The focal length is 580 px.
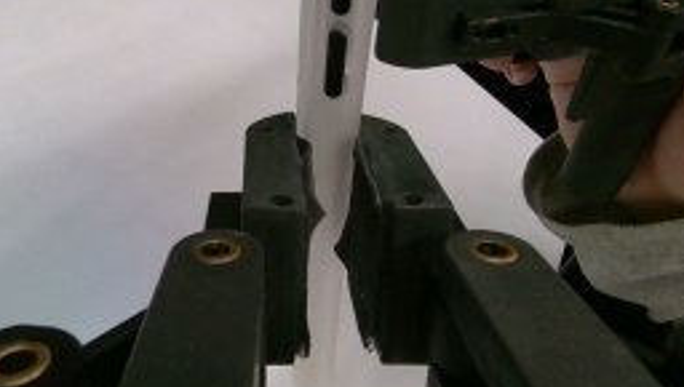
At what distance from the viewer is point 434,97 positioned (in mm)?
473

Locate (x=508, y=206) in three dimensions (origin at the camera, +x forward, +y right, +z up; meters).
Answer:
(0.437, 0.120, -0.009)

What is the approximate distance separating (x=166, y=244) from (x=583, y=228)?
7.26 inches

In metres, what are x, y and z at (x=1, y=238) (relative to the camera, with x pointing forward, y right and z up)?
(0.209, -0.129, -0.017)

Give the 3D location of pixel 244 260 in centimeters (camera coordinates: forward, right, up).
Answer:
(7.4, -1.3, -0.8)

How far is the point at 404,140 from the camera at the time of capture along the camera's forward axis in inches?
4.20

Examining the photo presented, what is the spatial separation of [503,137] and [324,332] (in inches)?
15.57

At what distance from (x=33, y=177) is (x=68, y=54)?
3.18 inches

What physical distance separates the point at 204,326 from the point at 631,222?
23.9cm

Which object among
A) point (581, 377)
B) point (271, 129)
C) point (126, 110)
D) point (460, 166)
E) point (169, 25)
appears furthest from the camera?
point (460, 166)

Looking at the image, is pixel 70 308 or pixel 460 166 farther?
pixel 460 166

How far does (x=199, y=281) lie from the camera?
2.72 inches

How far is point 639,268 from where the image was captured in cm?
26.6

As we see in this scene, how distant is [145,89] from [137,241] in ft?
0.310

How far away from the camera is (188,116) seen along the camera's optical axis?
30.3 centimetres

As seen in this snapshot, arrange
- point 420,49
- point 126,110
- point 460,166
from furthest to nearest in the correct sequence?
point 460,166 > point 126,110 > point 420,49

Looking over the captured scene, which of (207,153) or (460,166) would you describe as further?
(460,166)

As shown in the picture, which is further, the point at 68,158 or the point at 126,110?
the point at 126,110

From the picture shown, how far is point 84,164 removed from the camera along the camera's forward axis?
0.248 m

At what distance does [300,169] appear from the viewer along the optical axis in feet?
0.312

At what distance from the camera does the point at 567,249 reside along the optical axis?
0.451 m

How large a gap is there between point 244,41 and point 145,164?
13.9cm

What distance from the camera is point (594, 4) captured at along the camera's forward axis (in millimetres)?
153
